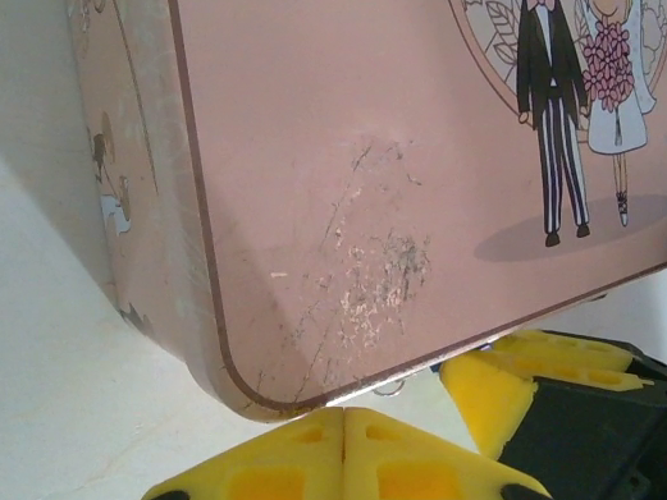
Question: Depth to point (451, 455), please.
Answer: roughly 7.2cm

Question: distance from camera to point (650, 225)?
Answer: roughly 16.9cm

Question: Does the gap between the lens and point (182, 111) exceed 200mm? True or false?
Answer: false

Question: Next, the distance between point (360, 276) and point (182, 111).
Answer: roughly 4.6cm

